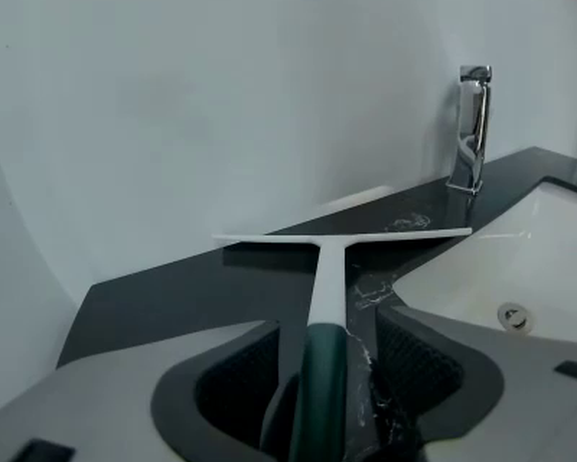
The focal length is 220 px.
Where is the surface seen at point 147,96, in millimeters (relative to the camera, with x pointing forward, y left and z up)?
(146, 118, 105)

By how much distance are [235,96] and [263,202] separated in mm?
105

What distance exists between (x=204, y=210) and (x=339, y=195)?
149mm

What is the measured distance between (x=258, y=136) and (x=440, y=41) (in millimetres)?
280

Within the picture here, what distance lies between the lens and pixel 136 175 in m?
0.172

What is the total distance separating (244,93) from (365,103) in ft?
0.427

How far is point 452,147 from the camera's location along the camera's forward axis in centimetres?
27.2

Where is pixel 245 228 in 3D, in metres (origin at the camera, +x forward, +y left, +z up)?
(0.231, 0.045, 0.002)

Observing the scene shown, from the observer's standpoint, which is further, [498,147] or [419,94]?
[498,147]

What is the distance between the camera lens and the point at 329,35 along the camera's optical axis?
0.159 metres

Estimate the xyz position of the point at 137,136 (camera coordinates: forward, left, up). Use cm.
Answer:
(15.8, 12.8, 7.5)

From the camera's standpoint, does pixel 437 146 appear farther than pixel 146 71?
Yes

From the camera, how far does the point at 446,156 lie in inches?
10.85

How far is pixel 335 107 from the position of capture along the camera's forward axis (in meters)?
0.197

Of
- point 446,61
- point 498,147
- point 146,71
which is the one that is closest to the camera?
point 146,71

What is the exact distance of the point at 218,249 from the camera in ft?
0.734

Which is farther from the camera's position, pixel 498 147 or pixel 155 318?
pixel 498 147

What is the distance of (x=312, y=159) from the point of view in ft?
0.714

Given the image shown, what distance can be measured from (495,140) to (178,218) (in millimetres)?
550

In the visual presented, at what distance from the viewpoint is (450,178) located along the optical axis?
10.05 inches

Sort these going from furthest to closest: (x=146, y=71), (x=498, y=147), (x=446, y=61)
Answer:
(x=498, y=147) → (x=446, y=61) → (x=146, y=71)

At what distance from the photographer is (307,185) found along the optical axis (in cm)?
23.0

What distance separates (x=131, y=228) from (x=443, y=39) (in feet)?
1.433
